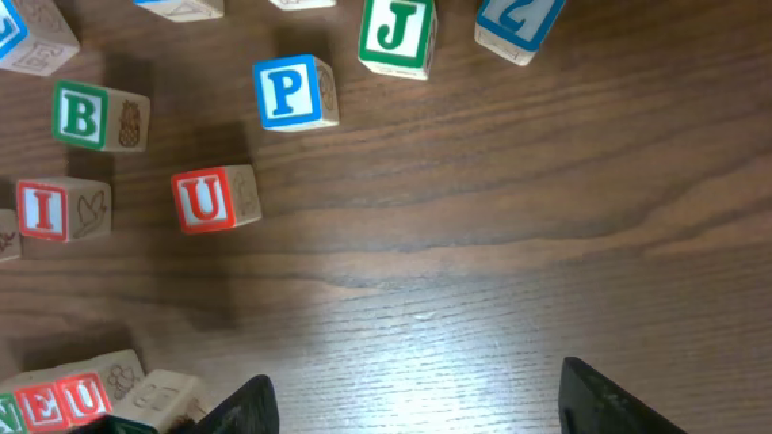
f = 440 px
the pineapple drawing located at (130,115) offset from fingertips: 14.7 cm left / 3.6 cm up / 16.6 cm forward
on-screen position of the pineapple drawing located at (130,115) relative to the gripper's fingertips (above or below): above
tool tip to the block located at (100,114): 21.8 cm
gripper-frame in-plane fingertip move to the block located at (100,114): 15.2 cm left / 3.9 cm up
